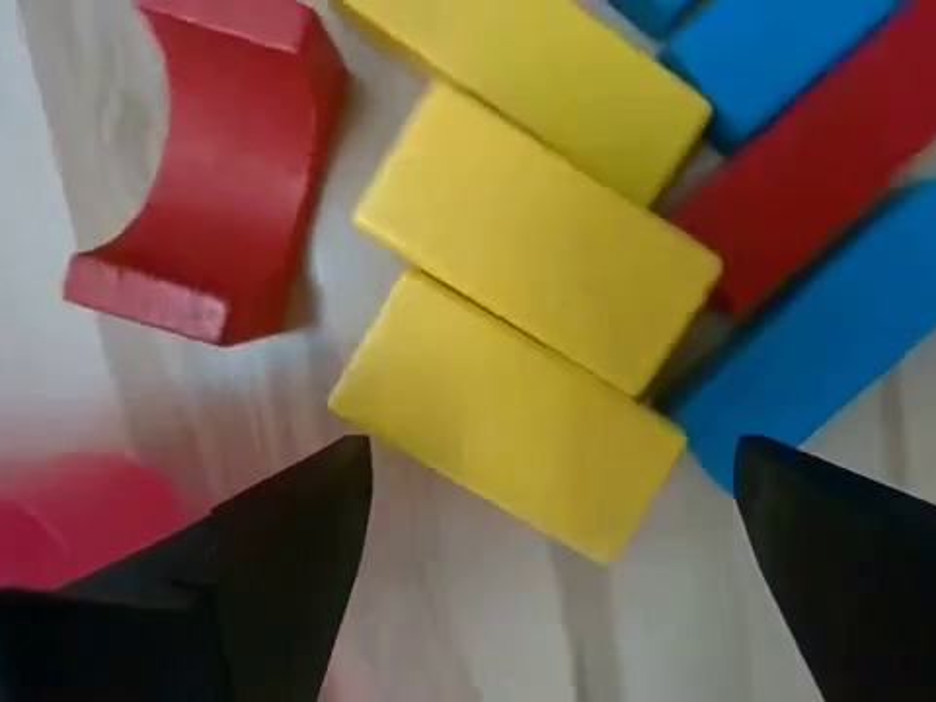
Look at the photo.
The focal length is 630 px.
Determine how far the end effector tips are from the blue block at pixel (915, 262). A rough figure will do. ~88 millimetres
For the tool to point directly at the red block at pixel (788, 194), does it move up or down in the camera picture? Up
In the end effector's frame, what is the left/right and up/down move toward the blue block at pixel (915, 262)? Right 77 millimetres, up 30 millimetres
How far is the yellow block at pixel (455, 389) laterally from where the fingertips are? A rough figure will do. Left 16 millimetres
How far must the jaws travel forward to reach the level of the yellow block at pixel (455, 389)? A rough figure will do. ~6 millimetres
